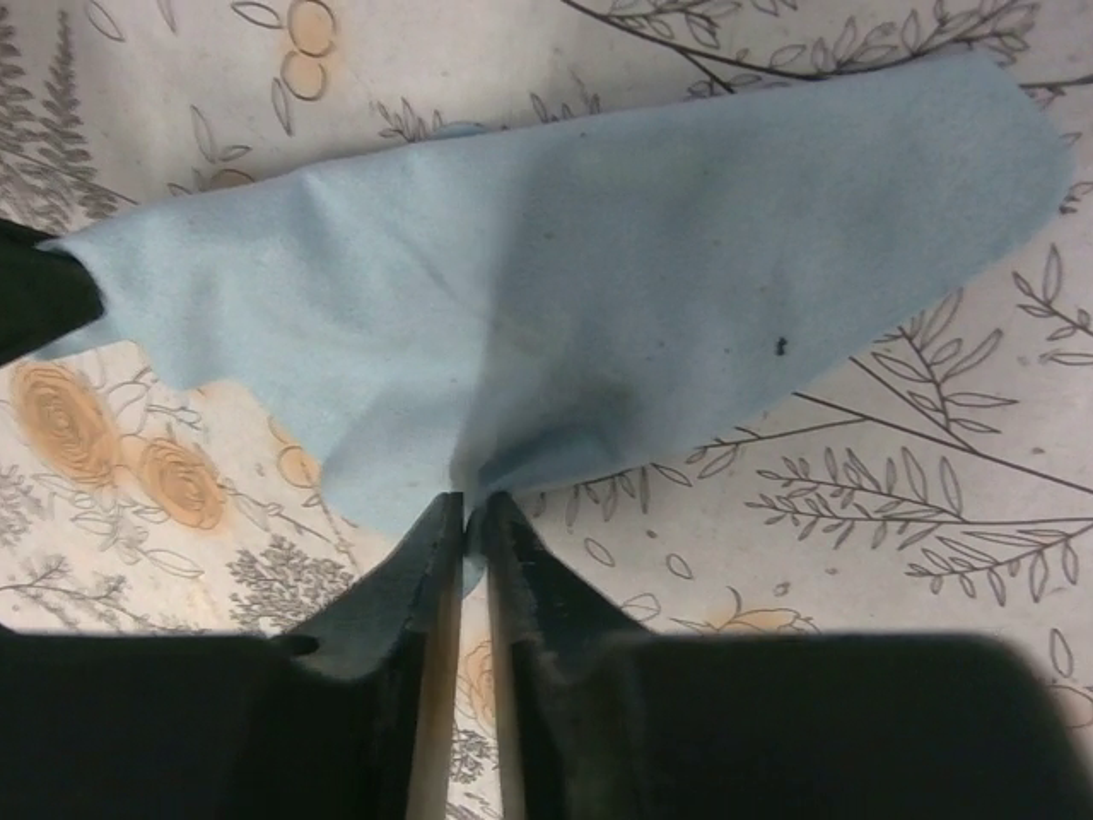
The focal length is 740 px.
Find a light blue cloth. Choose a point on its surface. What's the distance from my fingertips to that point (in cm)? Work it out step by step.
Where the fingertips would meet: at (474, 509), depth ≈ 14.9 cm
Light blue cloth: at (504, 308), depth ≈ 12.9 cm
Forward = object depth − fingertip depth = 12.9 − 14.9 = -2.0 cm
Right of the fingertips ≈ 0.5 cm
Down from the fingertips ≈ -3.7 cm
Total distance = √(forward² + right² + down²) = √((-2.0)² + 0.5² + (-3.7)²) = 4.2 cm
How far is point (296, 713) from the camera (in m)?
0.044
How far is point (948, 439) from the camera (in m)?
0.111
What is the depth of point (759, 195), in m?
0.105
